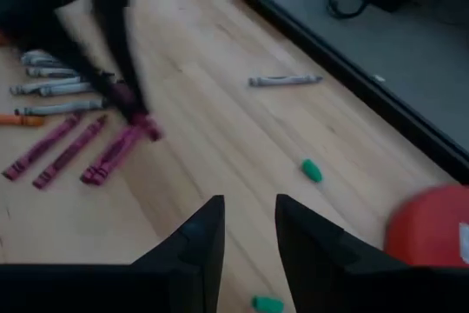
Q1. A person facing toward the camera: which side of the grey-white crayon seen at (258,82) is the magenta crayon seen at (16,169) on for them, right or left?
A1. right

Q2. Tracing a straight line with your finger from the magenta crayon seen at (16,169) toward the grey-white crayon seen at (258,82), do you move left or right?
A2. right

